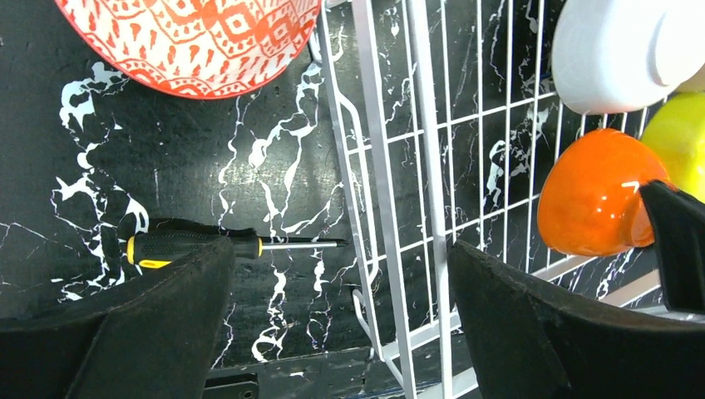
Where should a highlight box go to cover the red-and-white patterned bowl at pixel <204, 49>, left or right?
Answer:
Left.
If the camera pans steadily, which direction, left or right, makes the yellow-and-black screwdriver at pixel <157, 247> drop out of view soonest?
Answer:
Right.
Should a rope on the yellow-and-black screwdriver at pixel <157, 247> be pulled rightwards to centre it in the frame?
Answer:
Yes.
